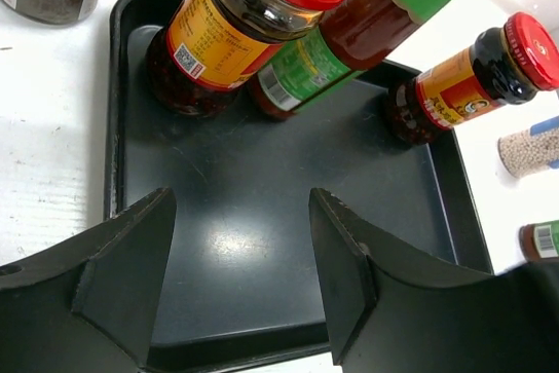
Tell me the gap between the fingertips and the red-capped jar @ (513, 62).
0.257 m
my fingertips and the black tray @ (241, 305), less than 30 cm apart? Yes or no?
Yes
